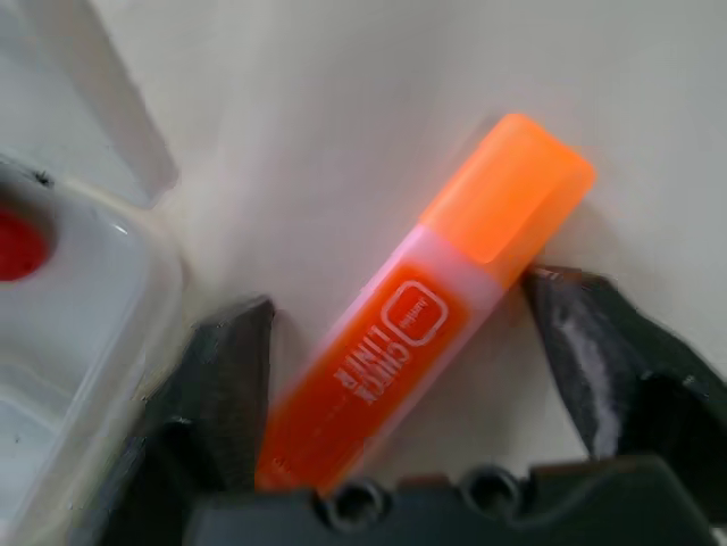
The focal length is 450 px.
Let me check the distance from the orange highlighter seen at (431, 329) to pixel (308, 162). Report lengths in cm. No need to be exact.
5 cm.

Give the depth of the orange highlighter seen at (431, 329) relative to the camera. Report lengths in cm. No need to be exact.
9 cm.

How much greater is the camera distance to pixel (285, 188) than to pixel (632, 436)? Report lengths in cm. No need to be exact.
4 cm.

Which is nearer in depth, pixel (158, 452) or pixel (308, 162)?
Pixel (158, 452).

